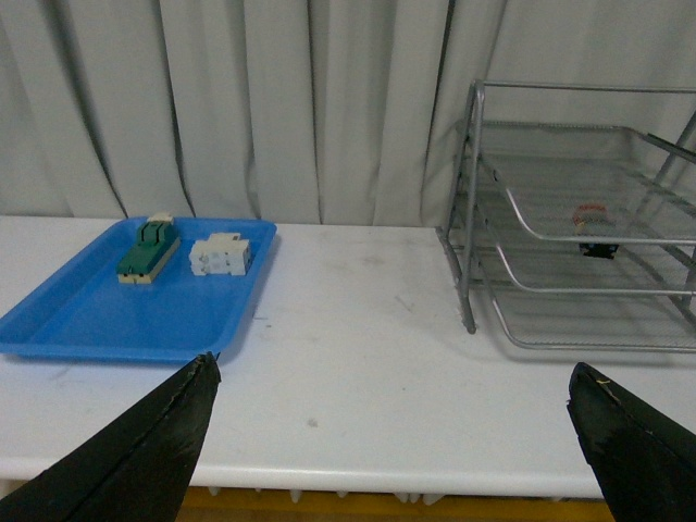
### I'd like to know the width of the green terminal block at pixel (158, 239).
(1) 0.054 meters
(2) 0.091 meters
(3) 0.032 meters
(1) 0.054 meters

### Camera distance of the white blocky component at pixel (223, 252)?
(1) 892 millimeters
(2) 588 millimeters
(2) 588 millimeters

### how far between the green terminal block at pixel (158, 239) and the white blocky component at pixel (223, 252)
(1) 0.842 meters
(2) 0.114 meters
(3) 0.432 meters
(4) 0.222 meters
(2) 0.114 meters

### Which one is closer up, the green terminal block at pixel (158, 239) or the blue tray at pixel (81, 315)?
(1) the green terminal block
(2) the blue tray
(2) the blue tray

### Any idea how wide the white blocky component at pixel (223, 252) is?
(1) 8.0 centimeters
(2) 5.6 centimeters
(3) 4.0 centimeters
(1) 8.0 centimeters

